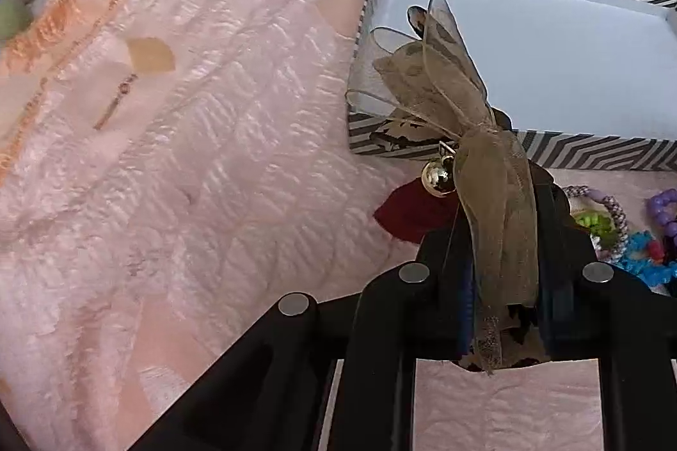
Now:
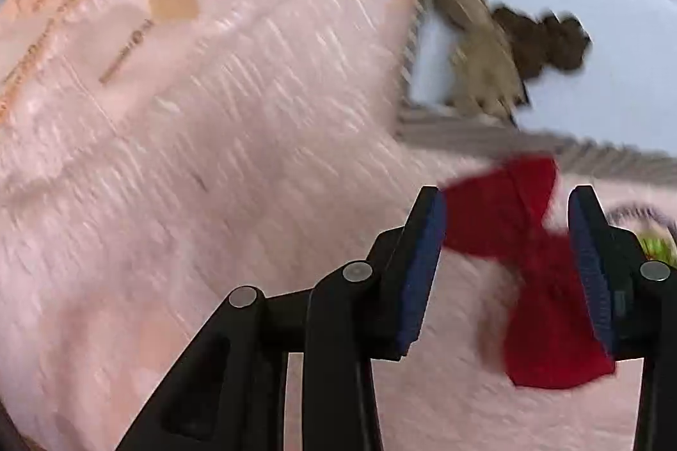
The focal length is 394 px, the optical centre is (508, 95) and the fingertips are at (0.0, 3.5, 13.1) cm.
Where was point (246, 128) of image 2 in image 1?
[223, 151]
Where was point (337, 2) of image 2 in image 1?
[292, 41]
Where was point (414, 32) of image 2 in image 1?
[354, 58]
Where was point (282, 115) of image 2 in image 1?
[253, 139]
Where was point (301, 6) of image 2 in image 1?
[262, 48]
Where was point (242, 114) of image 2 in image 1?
[220, 140]
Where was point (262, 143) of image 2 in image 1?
[237, 162]
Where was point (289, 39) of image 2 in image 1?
[254, 77]
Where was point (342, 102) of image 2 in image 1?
[302, 124]
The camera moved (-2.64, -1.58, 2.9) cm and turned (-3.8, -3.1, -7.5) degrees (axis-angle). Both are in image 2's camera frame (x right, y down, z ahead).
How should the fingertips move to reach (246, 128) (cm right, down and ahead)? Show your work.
In image 1: (223, 151)
Lens distortion: large, but it mostly cancels out here
Without the rotation = (223, 151) rotated by (3.8, 3.1, 7.5) degrees = (252, 88)
Shift in y = 88 − 128 = -40 px
Pixels from centre = 88 − 95 = -7 px
Depth = (focal length × move down − pixels from centre × move ahead) ÷ shift = (394 × (-1.58) − (-7) × 2.9) ÷ (-40) = (-622.52 − (-20.3)) ÷ (-40) = -602.22 ÷ (-40) = 15.1 cm
Right of the camera ≈ -12.0 cm
Down from the camera ≈ 1.5 cm
From the fingertips = (right, down, depth) − fingertips = (-12.0, 1.5, 15.1) − (0.0, 3.5, 13.1) = (-12.0, -2.0, 2.0) cm
If I closed now, would that point be between the fingertips? no
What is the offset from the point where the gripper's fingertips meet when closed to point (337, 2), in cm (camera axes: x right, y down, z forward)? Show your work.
In image 1: (292, 41)
Lens distortion: too large to triangulate
Depth ≈ 22.1 cm
Right of the camera ≈ -10.5 cm
Down from the camera ≈ -5.7 cm
From the fingertips = (right, down, depth) − fingertips = (-10.5, -5.7, 22.1) − (0.0, 3.5, 13.1) = (-10.5, -9.2, 9.0) cm
If I closed now, would that point be between the fingertips? no
